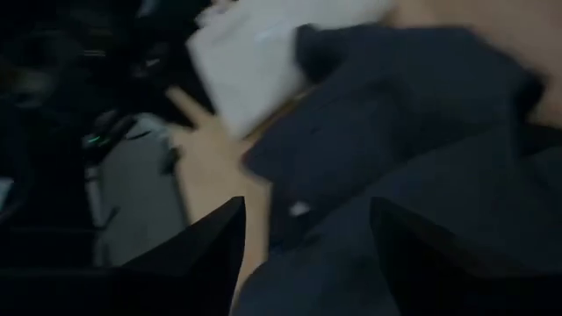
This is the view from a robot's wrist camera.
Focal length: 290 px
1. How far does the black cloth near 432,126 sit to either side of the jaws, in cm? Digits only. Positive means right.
13.3
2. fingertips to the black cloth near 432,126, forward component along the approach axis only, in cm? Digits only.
17.0
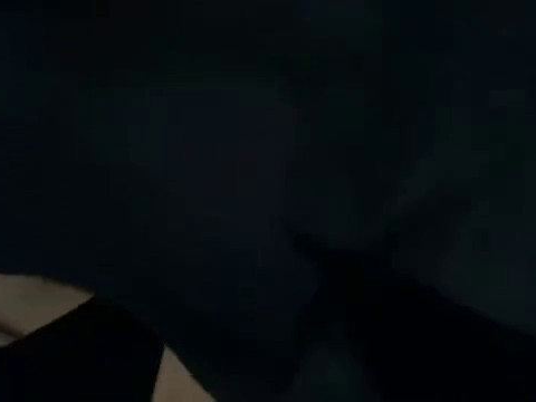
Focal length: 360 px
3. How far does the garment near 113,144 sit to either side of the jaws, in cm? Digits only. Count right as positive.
-4.2
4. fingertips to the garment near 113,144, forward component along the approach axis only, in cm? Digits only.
0.6
